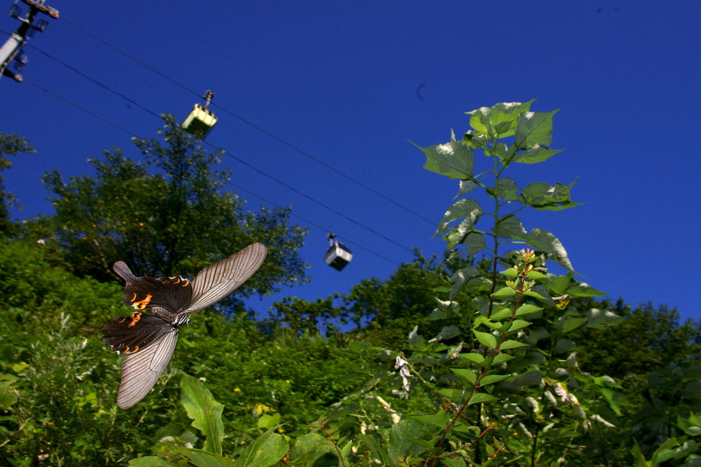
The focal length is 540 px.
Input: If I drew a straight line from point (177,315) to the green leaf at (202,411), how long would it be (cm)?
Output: 9.8
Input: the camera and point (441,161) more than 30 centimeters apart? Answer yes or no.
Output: yes
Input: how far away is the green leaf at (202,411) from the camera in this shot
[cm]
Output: 53.3
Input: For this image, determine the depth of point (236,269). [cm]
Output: 54.3
